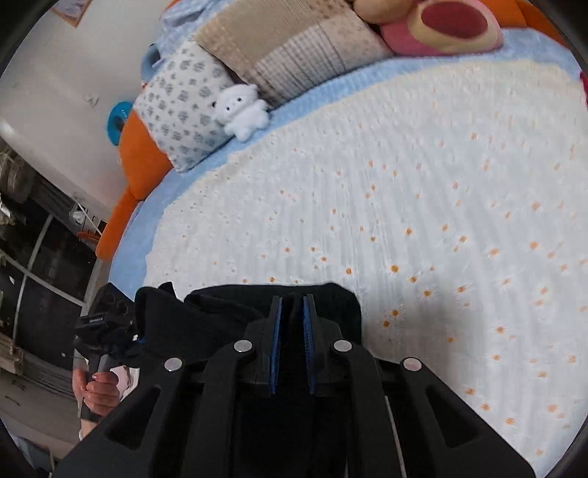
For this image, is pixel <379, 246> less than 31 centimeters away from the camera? Yep.
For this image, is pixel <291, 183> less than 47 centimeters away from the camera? Yep.
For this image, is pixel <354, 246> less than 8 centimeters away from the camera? Nope.
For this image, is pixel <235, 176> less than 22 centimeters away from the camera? Nope.
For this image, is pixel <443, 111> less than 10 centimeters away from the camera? Nope.
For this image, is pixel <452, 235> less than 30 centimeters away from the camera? Yep.
